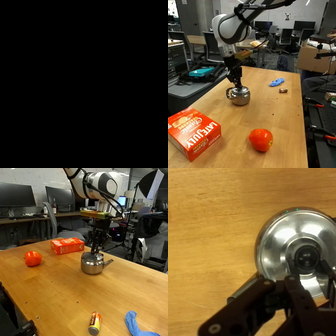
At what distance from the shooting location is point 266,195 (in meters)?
0.26

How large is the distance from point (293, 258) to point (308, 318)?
0.10 m

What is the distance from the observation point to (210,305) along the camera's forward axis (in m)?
0.28

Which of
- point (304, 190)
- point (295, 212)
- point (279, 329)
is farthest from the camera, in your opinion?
point (304, 190)

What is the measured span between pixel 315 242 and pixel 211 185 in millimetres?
181

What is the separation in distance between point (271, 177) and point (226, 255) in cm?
13.5

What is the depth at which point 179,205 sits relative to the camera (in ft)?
0.90

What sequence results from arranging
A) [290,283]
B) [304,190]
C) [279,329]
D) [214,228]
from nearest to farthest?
[279,329], [290,283], [304,190], [214,228]

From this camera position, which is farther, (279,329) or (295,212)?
(295,212)

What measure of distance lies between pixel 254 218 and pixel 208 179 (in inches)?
3.43

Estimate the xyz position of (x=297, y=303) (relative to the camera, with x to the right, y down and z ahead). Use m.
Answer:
(0.024, 0.028, 0.090)

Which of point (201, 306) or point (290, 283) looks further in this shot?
point (201, 306)

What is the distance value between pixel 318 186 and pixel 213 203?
0.519ft

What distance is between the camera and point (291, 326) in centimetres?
8.2

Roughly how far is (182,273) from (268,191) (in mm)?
183

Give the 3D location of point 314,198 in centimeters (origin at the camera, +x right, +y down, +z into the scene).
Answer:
(9.3, -8.0, 24.5)

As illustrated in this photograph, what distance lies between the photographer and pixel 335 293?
0.10m

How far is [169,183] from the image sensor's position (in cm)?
27.5

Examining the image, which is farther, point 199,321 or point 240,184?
point 199,321

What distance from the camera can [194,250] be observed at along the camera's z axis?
27.8 cm

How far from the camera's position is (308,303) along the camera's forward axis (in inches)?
3.48

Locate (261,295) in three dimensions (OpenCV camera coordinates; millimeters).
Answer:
(6, 27, 106)

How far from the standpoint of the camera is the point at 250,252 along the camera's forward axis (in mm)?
265
